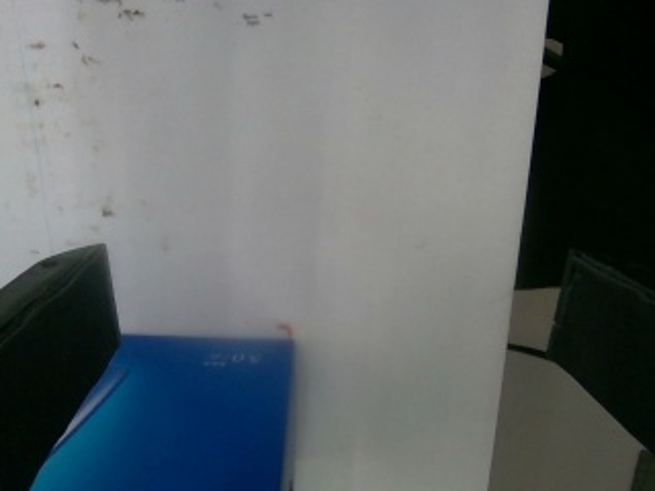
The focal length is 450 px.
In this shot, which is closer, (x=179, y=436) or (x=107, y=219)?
(x=179, y=436)

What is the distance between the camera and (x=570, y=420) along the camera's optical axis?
1.127m

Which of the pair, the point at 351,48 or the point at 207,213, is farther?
the point at 207,213

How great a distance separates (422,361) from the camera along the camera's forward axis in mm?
304

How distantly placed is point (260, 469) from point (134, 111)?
0.207m

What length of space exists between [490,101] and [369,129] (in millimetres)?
70

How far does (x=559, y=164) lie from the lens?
0.402 metres

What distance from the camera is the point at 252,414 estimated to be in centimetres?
21.5

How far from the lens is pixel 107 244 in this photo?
274mm

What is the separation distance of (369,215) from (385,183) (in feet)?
0.072

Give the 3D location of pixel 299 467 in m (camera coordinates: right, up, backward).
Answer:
(-0.021, -0.162, -0.321)

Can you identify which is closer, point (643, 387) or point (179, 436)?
point (643, 387)

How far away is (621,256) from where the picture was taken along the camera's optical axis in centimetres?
40.9

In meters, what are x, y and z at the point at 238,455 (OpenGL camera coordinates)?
(-0.038, -0.090, -0.187)

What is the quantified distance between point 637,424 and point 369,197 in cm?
20.6

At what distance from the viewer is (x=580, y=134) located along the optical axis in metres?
0.397

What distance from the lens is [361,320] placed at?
0.294 m
